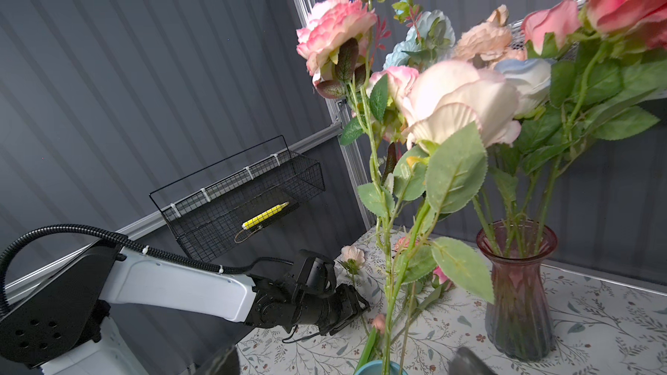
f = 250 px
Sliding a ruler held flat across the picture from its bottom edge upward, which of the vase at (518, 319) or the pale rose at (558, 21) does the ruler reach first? The vase.
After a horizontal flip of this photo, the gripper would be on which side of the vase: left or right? Right.
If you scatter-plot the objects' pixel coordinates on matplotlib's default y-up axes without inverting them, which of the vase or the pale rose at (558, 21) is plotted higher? The vase.
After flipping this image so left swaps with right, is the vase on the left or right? Left.
